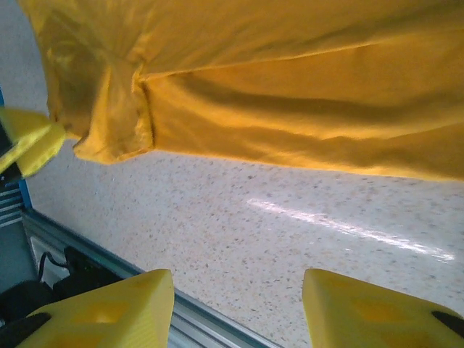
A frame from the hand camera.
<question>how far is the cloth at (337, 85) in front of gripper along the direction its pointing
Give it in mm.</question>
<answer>The cloth at (337, 85) is 140 mm ahead.</answer>
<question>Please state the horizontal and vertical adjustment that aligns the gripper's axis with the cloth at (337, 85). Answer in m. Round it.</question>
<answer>The gripper should go 0.07 m right and 0.04 m up.</answer>
